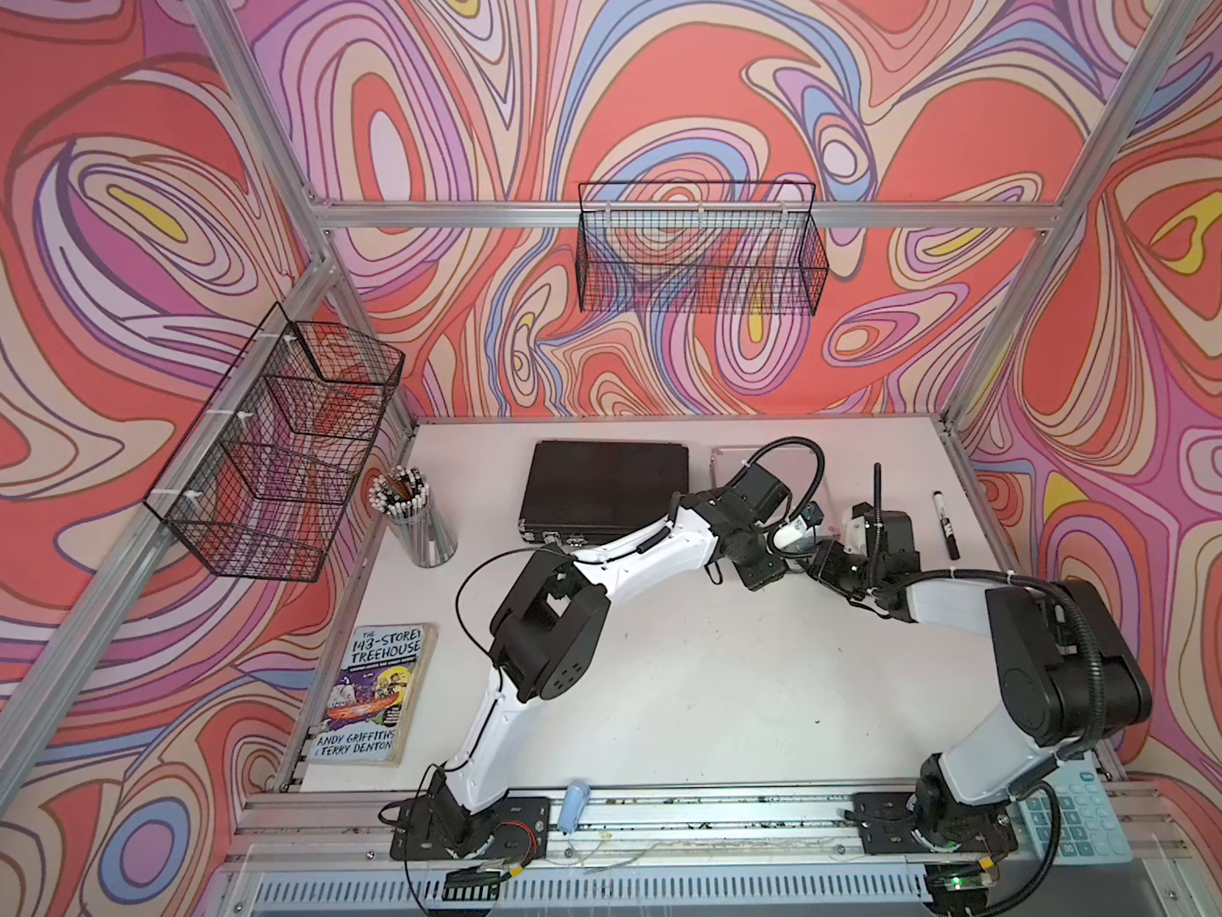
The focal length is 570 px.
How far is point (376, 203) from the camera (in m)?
0.897
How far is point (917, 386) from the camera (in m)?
1.215
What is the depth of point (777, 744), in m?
0.817
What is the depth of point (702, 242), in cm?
97.3
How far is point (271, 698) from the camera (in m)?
0.825
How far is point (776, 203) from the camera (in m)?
0.915
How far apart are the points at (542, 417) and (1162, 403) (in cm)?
104.2
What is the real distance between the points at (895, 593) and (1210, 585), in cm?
36.7
